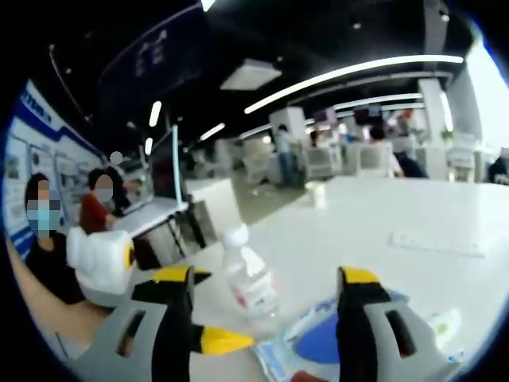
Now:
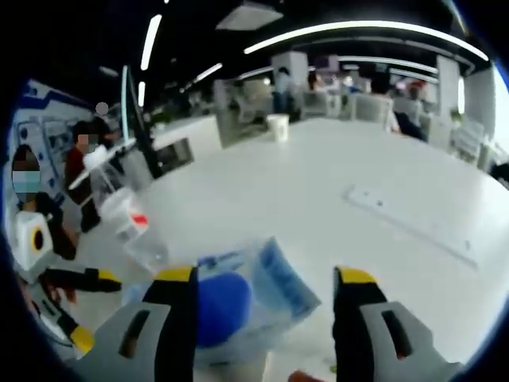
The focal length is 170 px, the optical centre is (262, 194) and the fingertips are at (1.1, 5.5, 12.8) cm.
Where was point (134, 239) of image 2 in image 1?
[268, 304]
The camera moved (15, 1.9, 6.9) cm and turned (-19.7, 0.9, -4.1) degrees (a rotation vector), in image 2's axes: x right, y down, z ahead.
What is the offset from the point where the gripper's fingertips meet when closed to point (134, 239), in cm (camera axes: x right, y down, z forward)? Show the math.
Match in image 1: (268, 304)
Lens distortion: too large to triangulate
Depth ≈ 15.7 cm
Right of the camera ≈ -15.5 cm
Down from the camera ≈ 5.4 cm
From the fingertips = (right, down, depth) - fingertips = (-15.5, 5.4, 15.7) - (1.1, 5.5, 12.8) = (-16.6, -0.1, 2.9) cm
Between the fingers? no
